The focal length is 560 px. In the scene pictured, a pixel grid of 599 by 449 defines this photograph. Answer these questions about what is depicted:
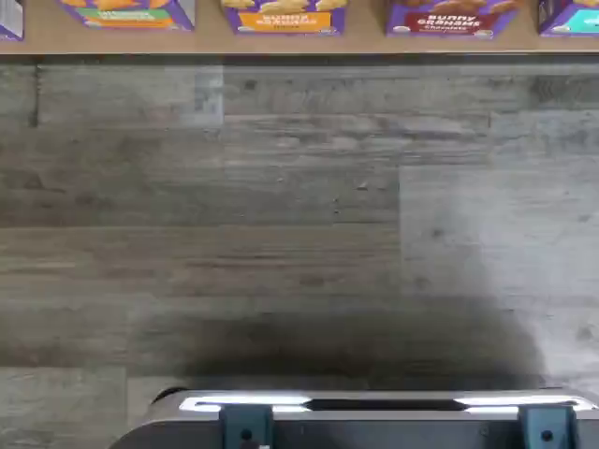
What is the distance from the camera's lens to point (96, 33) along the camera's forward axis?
0.725m

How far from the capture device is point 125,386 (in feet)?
2.628

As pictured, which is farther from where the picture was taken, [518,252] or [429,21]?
[518,252]

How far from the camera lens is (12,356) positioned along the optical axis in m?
0.806

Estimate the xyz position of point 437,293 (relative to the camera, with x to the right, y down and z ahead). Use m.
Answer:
(0.182, 0.082, 0.790)

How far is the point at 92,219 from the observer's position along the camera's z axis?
0.802 meters

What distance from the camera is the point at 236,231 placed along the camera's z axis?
79.7 centimetres

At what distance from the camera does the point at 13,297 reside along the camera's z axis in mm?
805

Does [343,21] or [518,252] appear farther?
[518,252]

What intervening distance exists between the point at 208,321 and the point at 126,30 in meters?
0.399

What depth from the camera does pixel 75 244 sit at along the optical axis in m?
0.803

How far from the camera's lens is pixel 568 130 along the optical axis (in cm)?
78.6

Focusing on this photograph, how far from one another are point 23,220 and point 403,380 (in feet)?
1.907

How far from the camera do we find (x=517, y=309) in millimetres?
788

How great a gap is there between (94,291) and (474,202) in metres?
0.550

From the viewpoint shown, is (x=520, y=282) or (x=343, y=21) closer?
(x=343, y=21)

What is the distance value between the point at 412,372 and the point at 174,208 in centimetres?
40.7

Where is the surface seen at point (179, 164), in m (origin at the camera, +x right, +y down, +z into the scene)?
(-0.181, -0.100, 0.798)

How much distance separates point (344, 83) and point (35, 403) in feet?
2.064

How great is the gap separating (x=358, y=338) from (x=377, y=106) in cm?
32.7

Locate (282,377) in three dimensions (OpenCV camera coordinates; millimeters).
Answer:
(-36, 201, 795)
